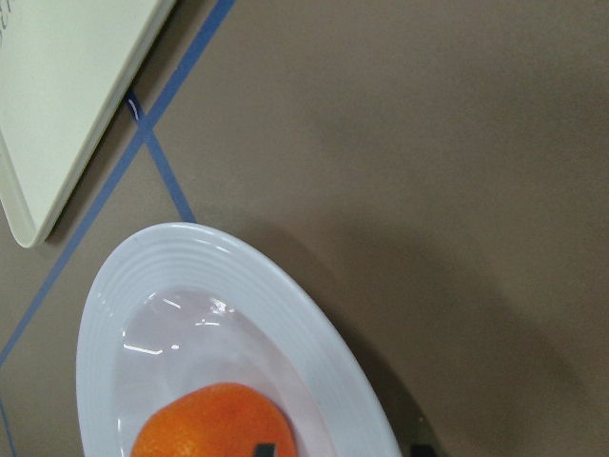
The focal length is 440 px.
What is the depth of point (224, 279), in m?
0.18
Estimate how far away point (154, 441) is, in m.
0.17
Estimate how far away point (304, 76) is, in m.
0.18
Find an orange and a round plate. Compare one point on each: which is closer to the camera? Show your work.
Orange: pixel (219, 421), depth ≈ 16.8 cm
Round plate: pixel (188, 311), depth ≈ 20.9 cm
Compare the depths: 16.8 < 20.9
Closer: orange
